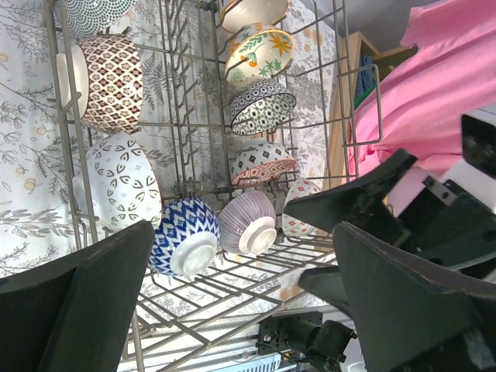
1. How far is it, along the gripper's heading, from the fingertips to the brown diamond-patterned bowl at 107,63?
roughly 8.0 inches
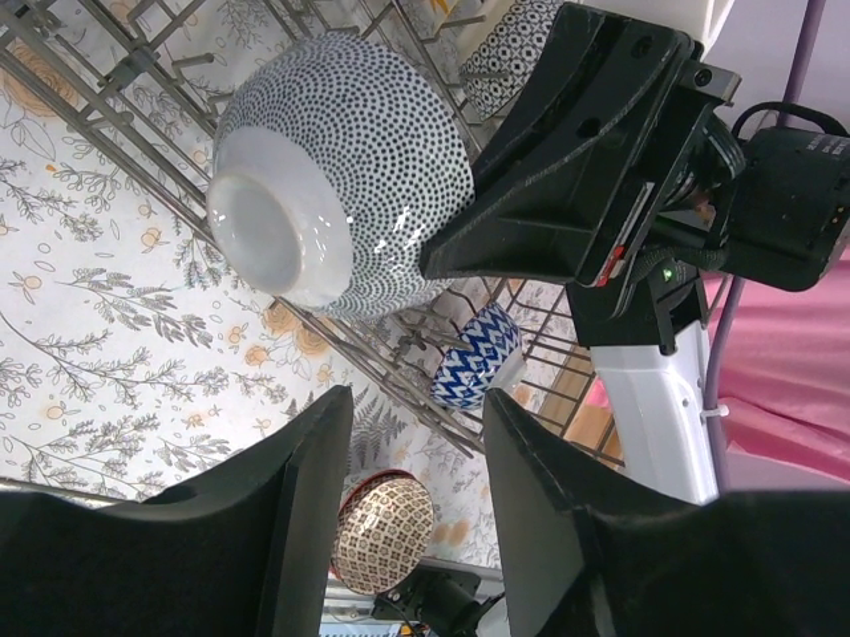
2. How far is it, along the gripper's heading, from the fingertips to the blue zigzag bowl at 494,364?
roughly 7.6 inches
